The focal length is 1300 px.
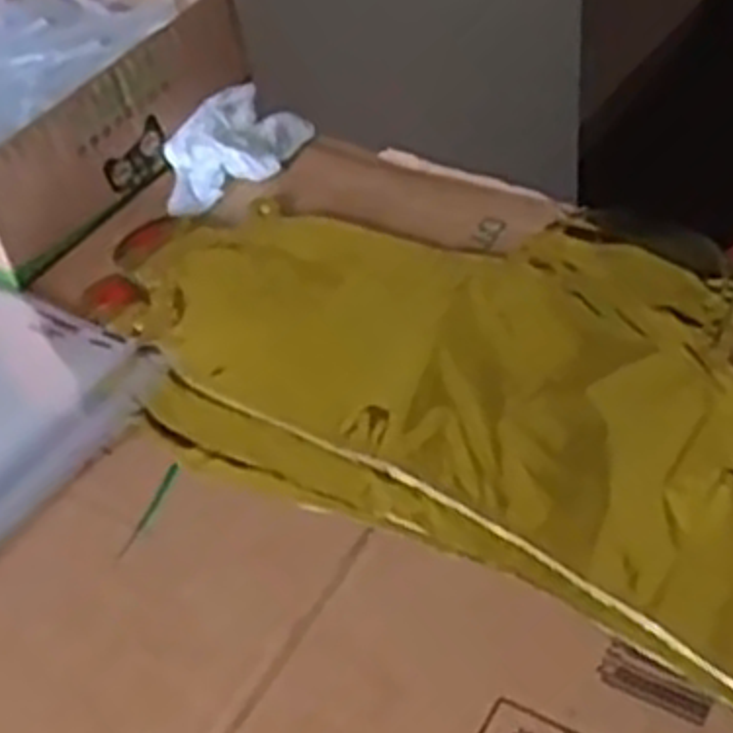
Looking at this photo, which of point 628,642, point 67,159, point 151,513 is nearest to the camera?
point 628,642

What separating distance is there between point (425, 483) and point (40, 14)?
34.0 centimetres

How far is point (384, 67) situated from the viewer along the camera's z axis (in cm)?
166.5

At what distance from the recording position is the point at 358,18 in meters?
1.666

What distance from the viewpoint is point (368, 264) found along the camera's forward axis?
1.987 feet

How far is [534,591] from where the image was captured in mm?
475

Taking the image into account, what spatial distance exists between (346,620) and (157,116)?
0.972 feet

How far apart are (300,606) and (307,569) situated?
16 millimetres

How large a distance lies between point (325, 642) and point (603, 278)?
210 millimetres

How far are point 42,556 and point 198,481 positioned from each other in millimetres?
64

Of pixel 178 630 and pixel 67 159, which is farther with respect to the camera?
pixel 67 159

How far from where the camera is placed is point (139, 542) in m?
0.509

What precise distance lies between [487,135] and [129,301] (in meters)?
1.081

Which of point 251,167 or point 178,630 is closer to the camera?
point 178,630

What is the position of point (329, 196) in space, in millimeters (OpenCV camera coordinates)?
(-18, -84, 641)

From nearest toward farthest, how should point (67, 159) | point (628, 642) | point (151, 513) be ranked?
point (628, 642) < point (151, 513) < point (67, 159)

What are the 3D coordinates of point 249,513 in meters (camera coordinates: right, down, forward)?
(-0.045, 0.057, 0.514)

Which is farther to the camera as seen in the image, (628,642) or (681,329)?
(681,329)

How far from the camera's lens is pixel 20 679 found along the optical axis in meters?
0.477

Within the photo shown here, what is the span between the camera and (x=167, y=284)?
60.4cm

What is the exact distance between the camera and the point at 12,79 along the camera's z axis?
62.6cm

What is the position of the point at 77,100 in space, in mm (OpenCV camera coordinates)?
(-132, -123, 605)

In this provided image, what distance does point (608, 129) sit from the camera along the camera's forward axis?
1514 millimetres
